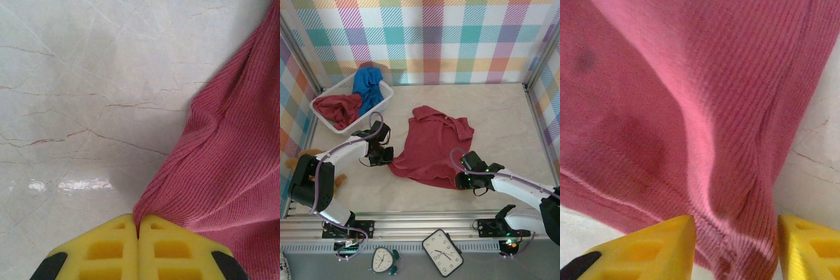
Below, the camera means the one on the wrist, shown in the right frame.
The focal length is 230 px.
(1) i need the depth for the middling width at pixel 734,233
In inches, please. Roughly is fine. Answer in JSON.
Solution: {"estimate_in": 3}
